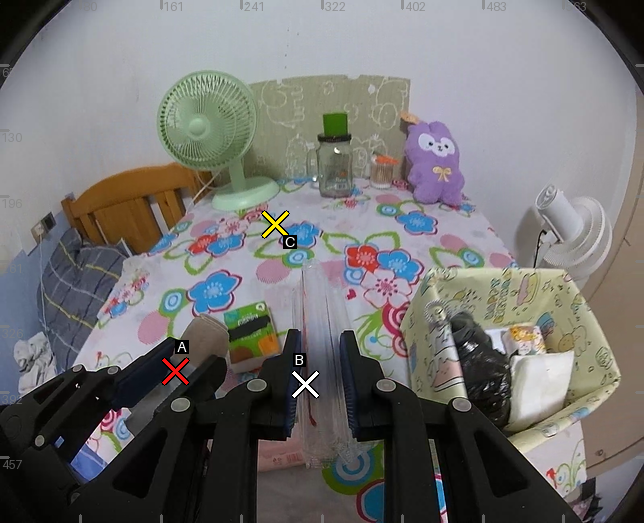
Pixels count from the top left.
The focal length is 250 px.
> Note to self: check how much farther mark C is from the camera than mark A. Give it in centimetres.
34.3
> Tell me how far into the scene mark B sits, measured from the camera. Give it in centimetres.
10.3
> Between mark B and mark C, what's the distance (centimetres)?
38.8
